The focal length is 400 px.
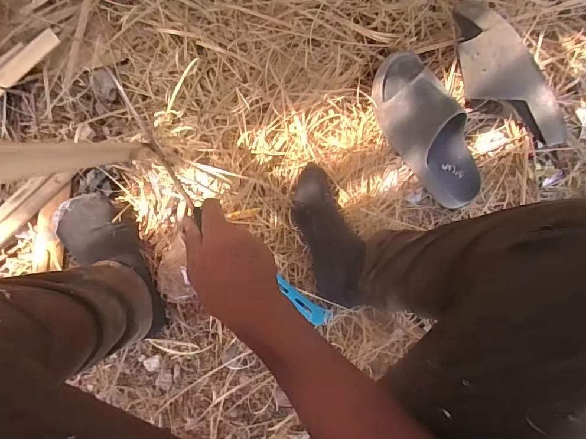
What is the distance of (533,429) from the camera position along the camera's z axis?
10.81 inches

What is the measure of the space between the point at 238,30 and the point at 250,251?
438 millimetres

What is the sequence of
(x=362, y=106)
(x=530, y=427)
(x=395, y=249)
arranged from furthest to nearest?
(x=362, y=106) > (x=395, y=249) > (x=530, y=427)

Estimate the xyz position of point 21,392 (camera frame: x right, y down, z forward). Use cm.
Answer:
(-18.2, 11.6, 27.0)

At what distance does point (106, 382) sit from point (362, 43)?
0.69 m

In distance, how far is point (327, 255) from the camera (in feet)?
2.04

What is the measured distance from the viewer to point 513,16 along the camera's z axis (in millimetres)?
700

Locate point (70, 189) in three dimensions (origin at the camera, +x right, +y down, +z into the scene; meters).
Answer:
(-0.363, -0.049, 0.656)

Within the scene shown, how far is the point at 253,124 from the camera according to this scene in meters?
0.66

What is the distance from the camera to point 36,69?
25.48 inches

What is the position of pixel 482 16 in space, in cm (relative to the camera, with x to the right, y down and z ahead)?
(28.3, -30.3, 60.0)

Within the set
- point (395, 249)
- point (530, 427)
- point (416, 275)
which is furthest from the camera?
point (395, 249)

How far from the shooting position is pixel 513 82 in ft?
2.05

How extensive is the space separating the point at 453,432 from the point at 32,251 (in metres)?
0.65

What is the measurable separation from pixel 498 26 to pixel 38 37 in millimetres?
708

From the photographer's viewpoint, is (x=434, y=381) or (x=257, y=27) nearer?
(x=434, y=381)

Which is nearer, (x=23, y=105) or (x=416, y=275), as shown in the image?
(x=416, y=275)

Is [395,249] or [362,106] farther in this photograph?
[362,106]

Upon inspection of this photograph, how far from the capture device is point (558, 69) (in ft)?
2.49

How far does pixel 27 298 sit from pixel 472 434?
0.39m

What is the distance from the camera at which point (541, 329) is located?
28.5cm

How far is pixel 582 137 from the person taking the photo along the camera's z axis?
2.473ft

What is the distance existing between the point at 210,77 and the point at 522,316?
1.918ft
